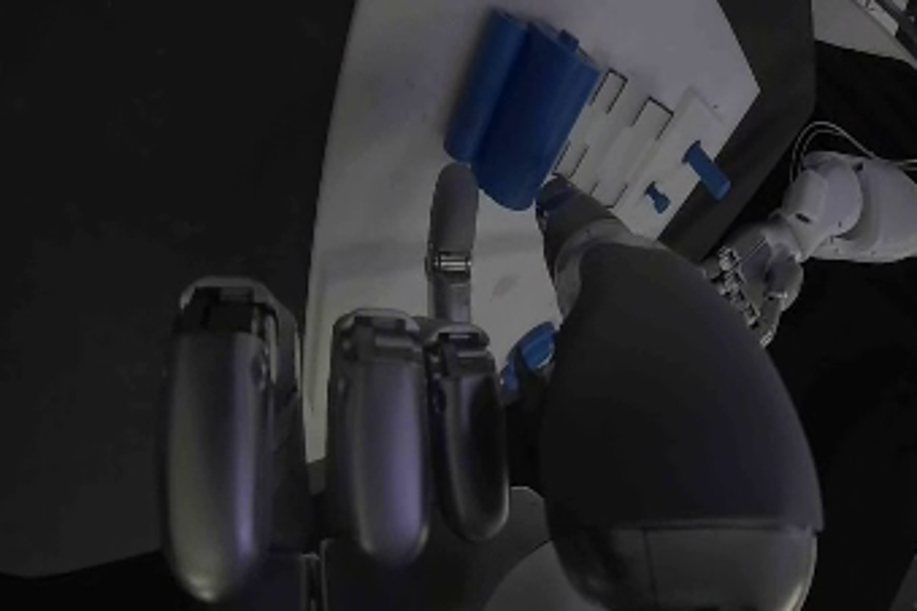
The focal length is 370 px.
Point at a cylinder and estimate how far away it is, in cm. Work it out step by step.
Location: (515, 112)
Opposite edges: (464, 83), (567, 137)
Size in the image = √((567 − 464)² + (137 − 83)²) = 116 px
Physical size ≈ 4.1 cm
Distance = focal length × physical size ÷ size in the image = 370 × 4.1 ÷ 116 = 13.1 cm
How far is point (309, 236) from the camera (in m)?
0.136
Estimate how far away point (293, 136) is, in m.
0.108
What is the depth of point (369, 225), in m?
0.148
